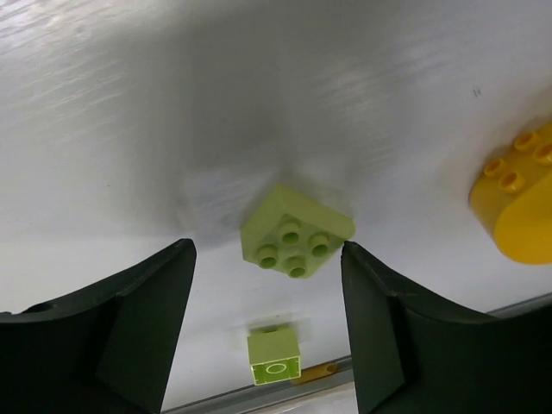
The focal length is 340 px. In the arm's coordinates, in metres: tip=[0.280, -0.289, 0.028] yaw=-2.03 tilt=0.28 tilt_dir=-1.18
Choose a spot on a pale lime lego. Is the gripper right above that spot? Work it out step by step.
Pale lime lego: pixel (294, 235)
Spot straight below the gripper: (262, 248)
Gap right in the image ≈ 0.013 m
Gap up in the image ≈ 0.010 m
Image right, in the arm's axes = (cos(yaw), sin(yaw)) = (cos(-2.03), sin(-2.03)) = (-0.443, -0.896)
Image up, in the arm's axes = (-sin(yaw), cos(yaw)) = (0.896, -0.443)
Move = gap right × image right + gap up × image up = 0.013 × (-0.443, -0.896) + 0.010 × (0.896, -0.443) = (0.003, -0.016) m
Goal = tip + move = (0.280, -0.289) + (0.003, -0.016) = (0.283, -0.305) m
Length of the move = √(0.003² + (-0.016)²) = 0.016 m
Lined up (within 0.02 m)? 0.016 < 0.02, so yes
